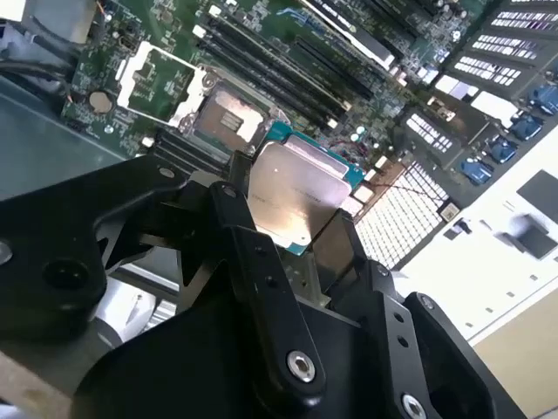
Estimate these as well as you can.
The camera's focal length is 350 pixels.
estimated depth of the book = Not in the image
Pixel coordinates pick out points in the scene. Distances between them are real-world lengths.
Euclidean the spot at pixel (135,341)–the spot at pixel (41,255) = 23 millimeters
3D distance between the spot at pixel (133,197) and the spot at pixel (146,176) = 12 millimeters
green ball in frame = 0
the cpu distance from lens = 140 millimeters
